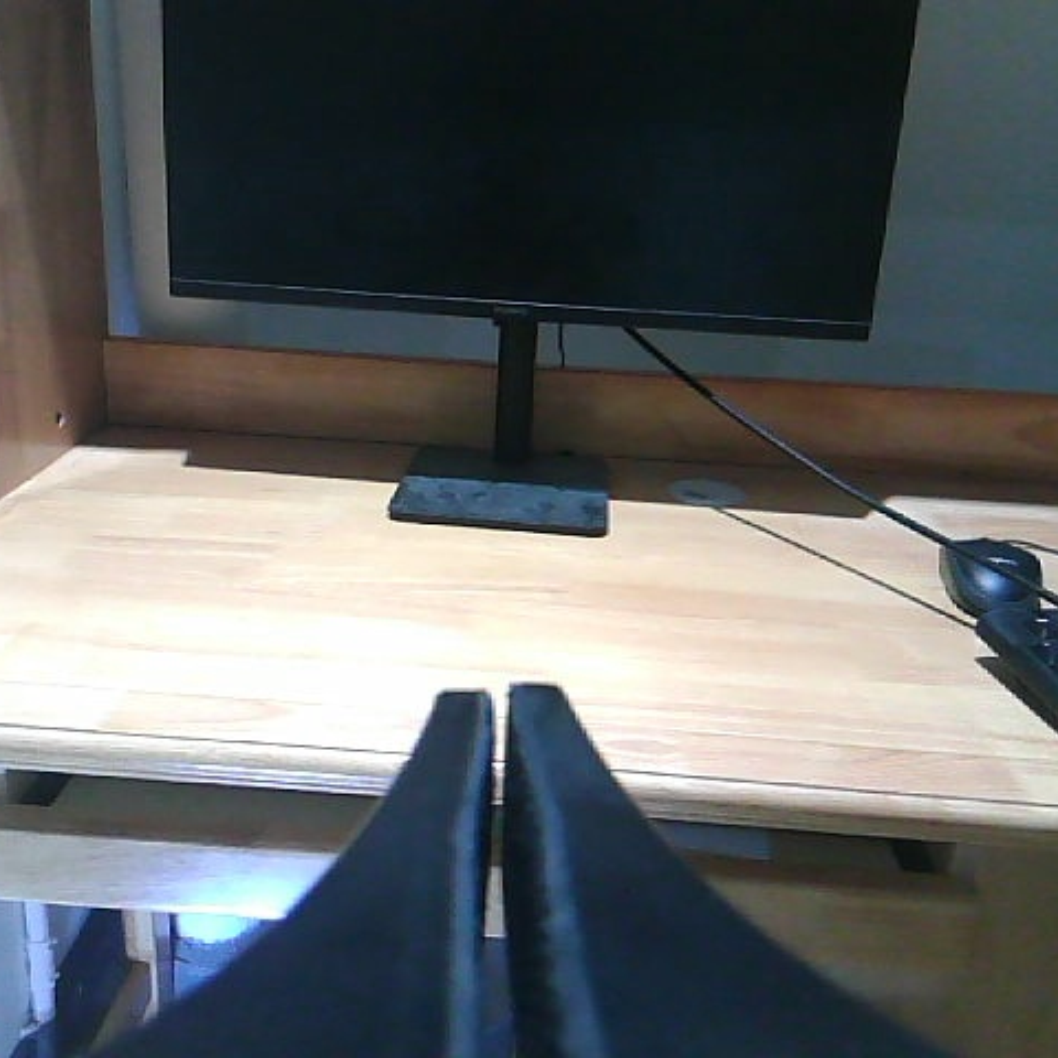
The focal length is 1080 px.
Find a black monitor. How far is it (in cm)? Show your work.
Pixel: (530, 155)
Edges: (170, 266), (878, 266)
Size in pixels = 878 - 170 = 708 px
Physical size: about 55.7 cm
Distance from the camera = focal length * physical size / size in pixels = 1080 * 55.7 / 708 = 85.0 cm
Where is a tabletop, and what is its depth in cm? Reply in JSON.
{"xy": [234, 596], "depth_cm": 70.3}
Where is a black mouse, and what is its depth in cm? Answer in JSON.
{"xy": [990, 574], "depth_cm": 76.0}
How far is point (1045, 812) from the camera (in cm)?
54.1
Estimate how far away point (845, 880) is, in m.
0.58
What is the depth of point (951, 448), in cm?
102.8
